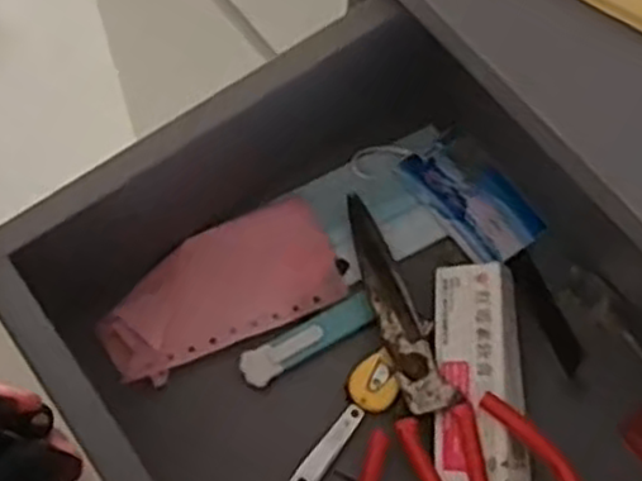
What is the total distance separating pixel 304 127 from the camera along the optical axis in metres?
0.487

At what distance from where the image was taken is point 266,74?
0.437 metres

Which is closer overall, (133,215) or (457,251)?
(133,215)

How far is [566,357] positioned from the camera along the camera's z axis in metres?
0.498

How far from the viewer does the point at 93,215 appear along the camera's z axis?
409 mm

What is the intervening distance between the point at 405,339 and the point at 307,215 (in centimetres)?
9.5

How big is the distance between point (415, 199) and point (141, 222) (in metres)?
0.169

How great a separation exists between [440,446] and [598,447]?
0.088 meters

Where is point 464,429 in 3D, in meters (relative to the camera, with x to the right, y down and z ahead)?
(0.073, 0.097, 0.451)

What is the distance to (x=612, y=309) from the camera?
0.499m

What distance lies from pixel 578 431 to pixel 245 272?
20.1 cm

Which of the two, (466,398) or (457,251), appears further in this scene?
(457,251)

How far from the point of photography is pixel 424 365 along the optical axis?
0.467 metres

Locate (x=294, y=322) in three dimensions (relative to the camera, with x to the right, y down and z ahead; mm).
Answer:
(-15, 46, 490)

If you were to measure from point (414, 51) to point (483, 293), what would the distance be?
0.455 ft

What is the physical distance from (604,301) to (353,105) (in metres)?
0.180

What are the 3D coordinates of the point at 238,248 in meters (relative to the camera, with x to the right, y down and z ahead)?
(-0.048, 0.005, 0.503)

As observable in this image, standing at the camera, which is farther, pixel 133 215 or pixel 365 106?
pixel 365 106

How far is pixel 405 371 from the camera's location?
46.8 centimetres

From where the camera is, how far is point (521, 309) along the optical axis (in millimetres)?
510

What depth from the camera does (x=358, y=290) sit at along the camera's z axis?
499mm
